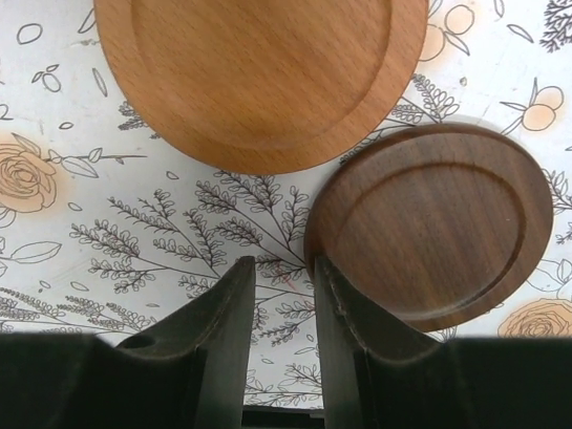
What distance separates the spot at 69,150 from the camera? 13.4 centimetres
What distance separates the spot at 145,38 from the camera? 11.3 centimetres
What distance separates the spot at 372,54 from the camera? 11.7 centimetres
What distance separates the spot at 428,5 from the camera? 11.6 centimetres
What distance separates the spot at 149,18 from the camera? 11.1 centimetres
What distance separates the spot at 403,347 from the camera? 7.1 centimetres
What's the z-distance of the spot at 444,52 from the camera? 12.3 centimetres
